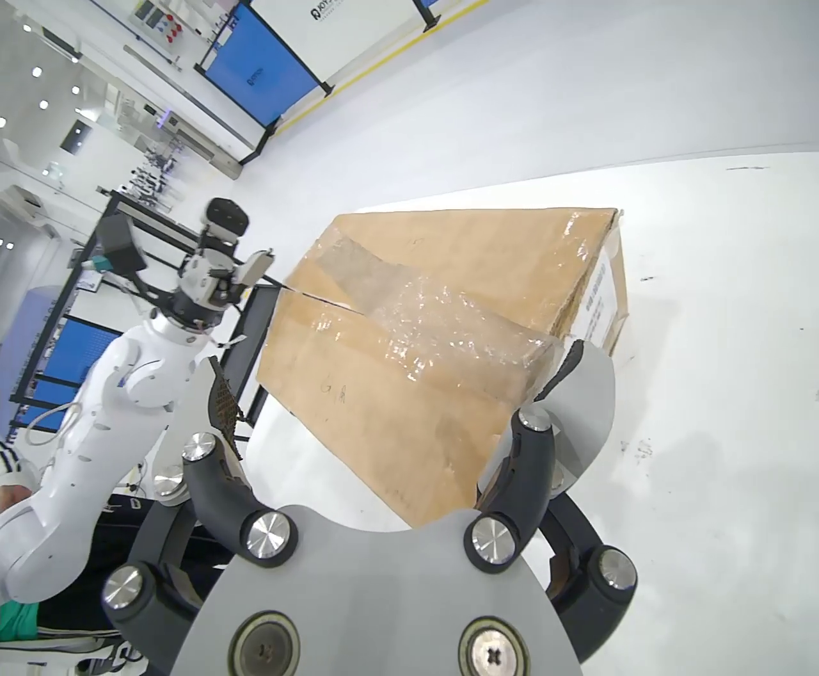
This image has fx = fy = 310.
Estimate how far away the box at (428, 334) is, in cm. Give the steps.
Real size ≈ 25.8 cm
Opposite edges: (328, 448), (540, 209)
Size in the image = √((540 − 328)² + (448 − 209)²) = 319 px
Depth = focal length × real size ÷ size in the image = 310 × 25.8 ÷ 319 = 25.1 cm
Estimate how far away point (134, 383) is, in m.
0.397
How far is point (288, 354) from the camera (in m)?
0.358
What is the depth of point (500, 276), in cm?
21.8
